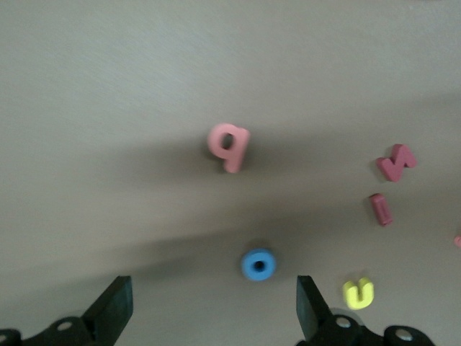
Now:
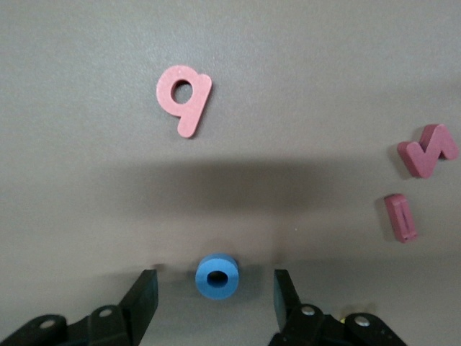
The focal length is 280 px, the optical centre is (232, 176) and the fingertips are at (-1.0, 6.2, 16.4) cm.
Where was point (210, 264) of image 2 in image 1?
[253, 257]
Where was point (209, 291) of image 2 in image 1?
[253, 275]
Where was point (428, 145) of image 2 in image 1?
[396, 160]
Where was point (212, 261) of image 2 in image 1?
[254, 255]
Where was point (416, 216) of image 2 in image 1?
[391, 207]
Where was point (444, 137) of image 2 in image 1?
[406, 153]
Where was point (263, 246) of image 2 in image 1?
[289, 242]
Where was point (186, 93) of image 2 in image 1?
[229, 141]
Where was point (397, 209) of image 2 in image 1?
[378, 204]
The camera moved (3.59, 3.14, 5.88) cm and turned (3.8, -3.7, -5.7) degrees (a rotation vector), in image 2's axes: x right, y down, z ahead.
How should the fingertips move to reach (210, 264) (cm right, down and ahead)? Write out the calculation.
In image 1: (253, 257)
Lens distortion: small
Corrected for the turn = (253, 257) rotated by (-3.8, 3.7, 5.7) degrees = (263, 281)
Disparity in x = 263 - 210 = 53 px
Pixels from centre = 263 - 232 = 31 px
Depth = (focal length · move right - pixels from centre · move ahead) / disparity = (280 · 3.59 - 31 · 5.88) / 53 = (1005.2 - 182.28) / 53 = 822.92 / 53 = 15.5 cm
Right of the camera = (x - centre x) · depth / focal length = (210 - 232) · 15.5 / 280 = -1.2 cm
Down from the camera = (y - centre y) · depth / focal length = (264 - 176) · 15.5 / 280 = 4.9 cm
From the fingertips = (right, down, depth) - fingertips = (-1.2, 4.9, 15.5) - (-1.0, 6.2, 16.4) = (-0.2, -1.3, -0.9) cm
If I closed now, would that point be between the fingertips? maybe
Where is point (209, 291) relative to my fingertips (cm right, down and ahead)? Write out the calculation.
In image 1: (253, 275)
Lens distortion: small
Corrected for the turn = (253, 275) rotated by (-3.8, 3.7, 5.7) degrees = (261, 300)
Disparity in x = 261 - 209 = 52 px
Pixels from centre = 261 - 232 = 29 px
Depth = (focal length · move right - pixels from centre · move ahead) / disparity = (280 · 3.59 - 29 · 5.88) / 52 = (1005.2 - 170.52) / 52 = 834.68 / 52 = 16.1 cm
Right of the camera = (x - centre x) · depth / focal length = (209 - 232) · 16.1 / 280 = -1.3 cm
Down from the camera = (y - centre y) · depth / focal length = (291 - 176) · 16.1 / 280 = 6.6 cm
From the fingertips = (right, down, depth) - fingertips = (-1.3, 6.6, 16.1) - (-1.0, 6.2, 16.4) = (-0.3, 0.4, -0.3) cm
If I closed now, would that point be between the fingertips? yes
